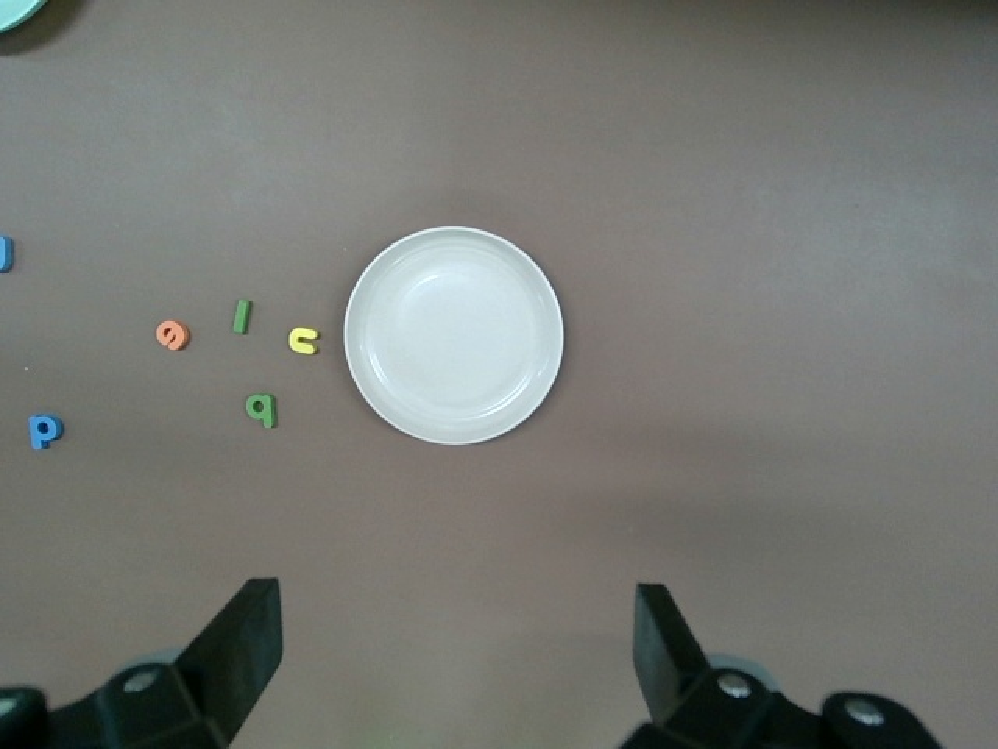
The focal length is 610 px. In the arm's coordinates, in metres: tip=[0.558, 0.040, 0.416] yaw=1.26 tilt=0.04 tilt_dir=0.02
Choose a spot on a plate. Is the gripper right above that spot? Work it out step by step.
Plate: at (452, 328)
Going straight down, the gripper lands at: (481, 372)
Error right in the image ≈ -0.025 m
Error up in the image ≈ 0.042 m
Image right, in the arm's axes = (cos(yaw), sin(yaw)) = (cos(1.26), sin(1.26)) = (0.306, 0.952)
Image up, in the arm's axes = (-sin(yaw), cos(yaw)) = (-0.952, 0.306)
Move = error right × image right + error up × image up = -0.025 × (0.306, 0.952) + 0.042 × (-0.952, 0.306) = (-0.048, -0.011) m
Target = tip + move = (0.558, 0.040) + (-0.048, -0.011) = (0.510, 0.029) m
Distance to move = √((-0.048)² + (-0.011)²) = 0.049 m
Lined up (within 0.02 m)? 0.049 ≥ 0.02, so no
